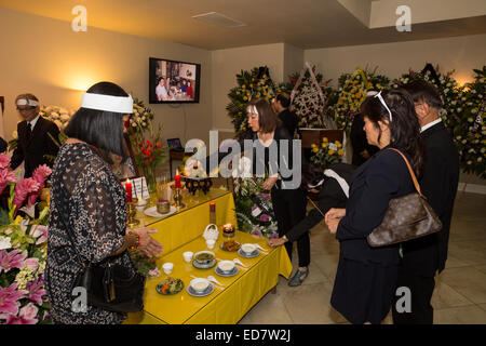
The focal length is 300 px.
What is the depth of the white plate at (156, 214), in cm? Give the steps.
Opposite edges: (143, 212), (176, 211)
Real size ≈ 26.4 cm
Size in the image = sqrt((176 - 143)^2 + (212 - 211)^2) = 33 px
Depth = focal length * real size / size in the image = 300 * 26.4 / 33 = 240.0 cm
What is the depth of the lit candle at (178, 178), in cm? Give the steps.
Opposite edges: (177, 169), (177, 188)
Real size ≈ 16.8 cm
Size in the image = 188 - 169 = 19 px
Depth = focal length * real size / size in the image = 300 * 16.8 / 19 = 265.3 cm
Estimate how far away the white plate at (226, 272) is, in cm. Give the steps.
Opposite edges: (214, 272), (239, 272)
Real size ≈ 17.2 cm
Size in the image = 239 - 214 = 25 px
Depth = focal length * real size / size in the image = 300 * 17.2 / 25 = 206.4 cm
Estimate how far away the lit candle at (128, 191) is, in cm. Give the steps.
Opposite edges: (128, 180), (129, 203)
Real size ≈ 17.4 cm
Size in the image = sqrt((129 - 128)^2 + (203 - 180)^2) = 23 px
Depth = focal length * real size / size in the image = 300 * 17.4 / 23 = 227.0 cm
